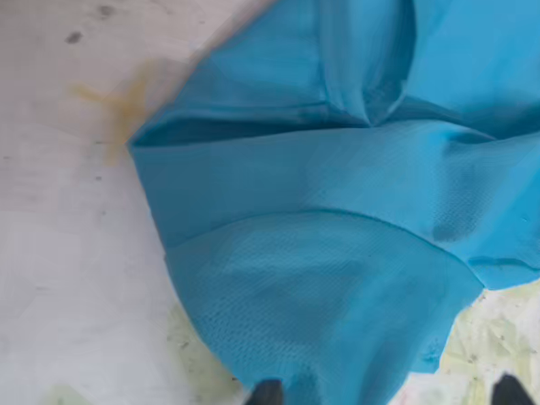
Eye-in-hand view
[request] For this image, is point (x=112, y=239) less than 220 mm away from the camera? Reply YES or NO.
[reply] YES
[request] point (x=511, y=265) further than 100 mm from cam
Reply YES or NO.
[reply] YES
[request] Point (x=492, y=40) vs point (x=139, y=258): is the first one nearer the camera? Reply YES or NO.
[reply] NO
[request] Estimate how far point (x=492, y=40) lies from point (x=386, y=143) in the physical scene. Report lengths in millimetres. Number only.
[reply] 100
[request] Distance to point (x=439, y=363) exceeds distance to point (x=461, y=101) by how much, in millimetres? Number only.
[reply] 33
